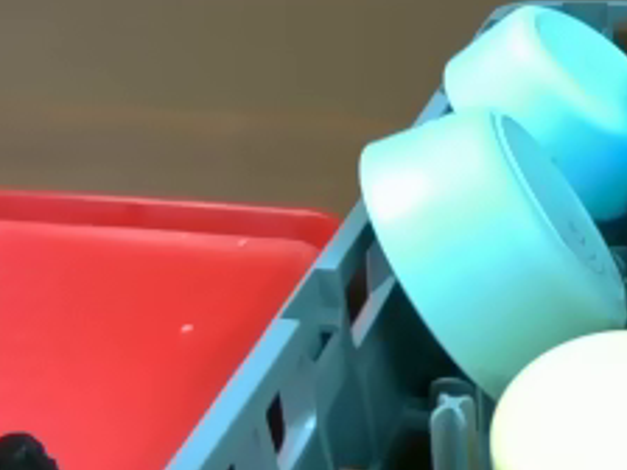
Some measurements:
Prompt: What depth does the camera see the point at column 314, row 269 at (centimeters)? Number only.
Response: 31.0

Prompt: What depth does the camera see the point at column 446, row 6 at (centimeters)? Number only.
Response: 59.5

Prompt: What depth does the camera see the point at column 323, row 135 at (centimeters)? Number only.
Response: 65.6

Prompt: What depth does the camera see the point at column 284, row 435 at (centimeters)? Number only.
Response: 29.5

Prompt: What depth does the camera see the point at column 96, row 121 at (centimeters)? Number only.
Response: 74.2

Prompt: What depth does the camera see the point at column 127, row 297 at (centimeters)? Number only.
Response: 50.3

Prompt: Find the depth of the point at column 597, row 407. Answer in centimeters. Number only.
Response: 19.8

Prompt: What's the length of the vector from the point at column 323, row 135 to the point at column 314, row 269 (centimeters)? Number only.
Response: 35.5

